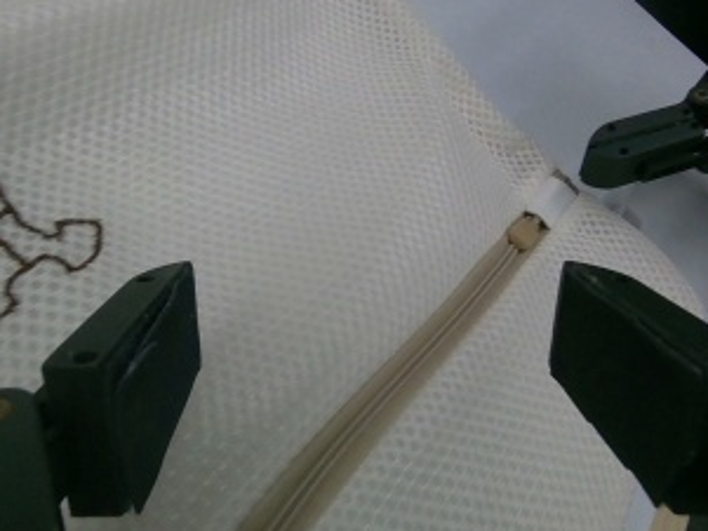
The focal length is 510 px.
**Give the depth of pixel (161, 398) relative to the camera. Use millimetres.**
about 80 mm

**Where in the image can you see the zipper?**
(417, 355)

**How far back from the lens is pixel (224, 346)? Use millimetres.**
about 147 mm

